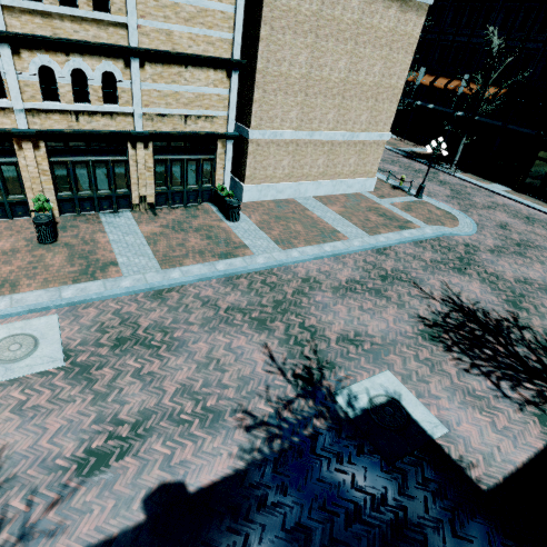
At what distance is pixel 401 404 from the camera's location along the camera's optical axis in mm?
9150

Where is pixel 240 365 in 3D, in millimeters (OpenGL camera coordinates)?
(-889, -2462, -9415)

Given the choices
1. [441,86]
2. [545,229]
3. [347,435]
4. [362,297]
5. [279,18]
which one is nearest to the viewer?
[347,435]

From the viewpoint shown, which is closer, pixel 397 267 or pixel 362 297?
pixel 362 297

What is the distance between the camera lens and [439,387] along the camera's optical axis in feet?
32.3

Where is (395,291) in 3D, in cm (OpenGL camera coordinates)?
(460, -72, -1365)

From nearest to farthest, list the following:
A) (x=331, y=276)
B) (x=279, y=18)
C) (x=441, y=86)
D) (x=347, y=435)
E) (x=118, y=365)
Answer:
(x=347, y=435) < (x=118, y=365) < (x=331, y=276) < (x=279, y=18) < (x=441, y=86)

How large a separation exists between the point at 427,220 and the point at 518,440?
534 inches

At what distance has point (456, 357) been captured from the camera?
36.1 feet

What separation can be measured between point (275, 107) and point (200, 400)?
1380cm

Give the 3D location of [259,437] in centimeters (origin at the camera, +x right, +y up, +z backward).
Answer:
(-32, -363, -776)

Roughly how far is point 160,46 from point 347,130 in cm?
1042

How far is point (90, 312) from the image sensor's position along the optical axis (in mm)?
10199

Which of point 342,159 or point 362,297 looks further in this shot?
point 342,159

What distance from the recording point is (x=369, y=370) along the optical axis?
32.7 feet

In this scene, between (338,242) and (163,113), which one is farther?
(338,242)

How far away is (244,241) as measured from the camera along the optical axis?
48.9ft

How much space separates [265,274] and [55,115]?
9407 millimetres

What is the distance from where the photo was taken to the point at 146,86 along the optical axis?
13602 millimetres

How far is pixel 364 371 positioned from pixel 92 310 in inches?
316

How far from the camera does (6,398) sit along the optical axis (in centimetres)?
757

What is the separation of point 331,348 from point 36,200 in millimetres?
11953

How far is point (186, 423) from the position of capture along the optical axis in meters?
7.77
